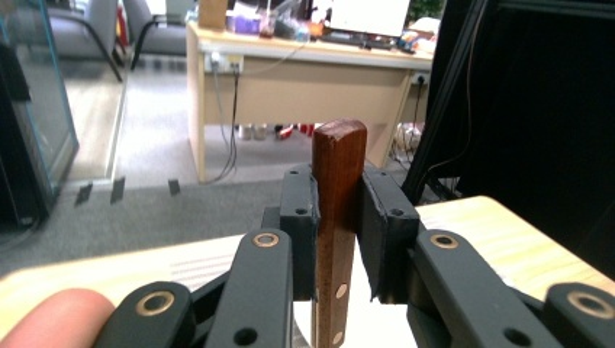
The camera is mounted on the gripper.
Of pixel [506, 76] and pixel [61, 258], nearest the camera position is pixel [61, 258].
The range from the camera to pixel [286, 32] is 1.6m.
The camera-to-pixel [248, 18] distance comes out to 1.5m.
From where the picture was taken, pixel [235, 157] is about 2.0m away.
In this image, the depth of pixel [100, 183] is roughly 1.6m.
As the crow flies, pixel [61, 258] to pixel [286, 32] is 1.4m.
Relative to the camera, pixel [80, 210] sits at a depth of 1.4m.
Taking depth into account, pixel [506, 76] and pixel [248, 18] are 1.2m apart.
